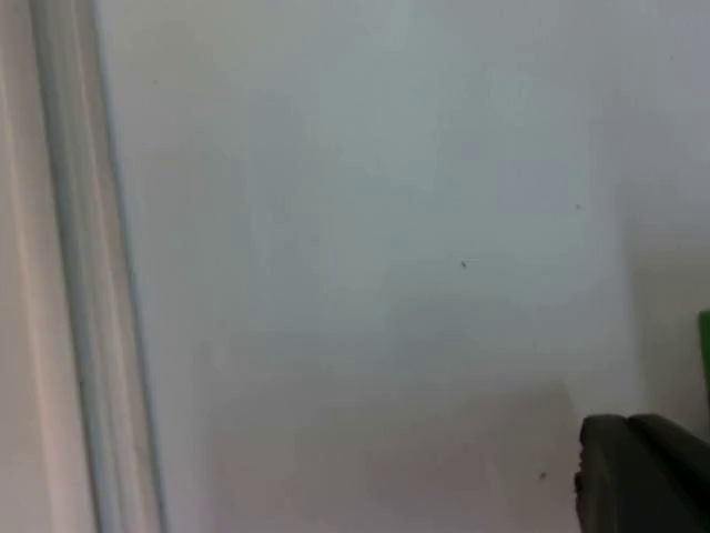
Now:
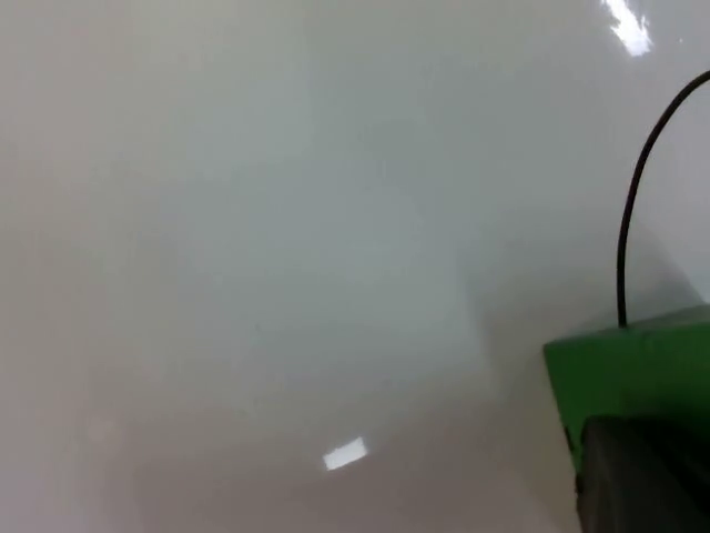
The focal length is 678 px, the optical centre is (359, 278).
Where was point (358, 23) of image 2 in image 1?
out of view
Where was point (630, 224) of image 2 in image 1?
out of view
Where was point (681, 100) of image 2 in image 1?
out of view
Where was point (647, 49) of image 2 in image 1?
out of view
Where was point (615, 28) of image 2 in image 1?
out of view
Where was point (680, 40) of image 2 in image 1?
out of view
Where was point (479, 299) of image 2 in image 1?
out of view
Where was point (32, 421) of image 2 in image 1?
[675, 264]
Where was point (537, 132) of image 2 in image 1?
out of view
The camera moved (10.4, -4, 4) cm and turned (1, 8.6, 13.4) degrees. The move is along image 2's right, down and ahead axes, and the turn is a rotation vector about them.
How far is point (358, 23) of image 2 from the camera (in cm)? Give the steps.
In image 1: out of view, so can't triangulate
Depth by eye ≈ 15.9 cm
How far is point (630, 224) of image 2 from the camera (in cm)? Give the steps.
In image 1: out of view, so can't triangulate
Depth by eye ≈ 17.1 cm
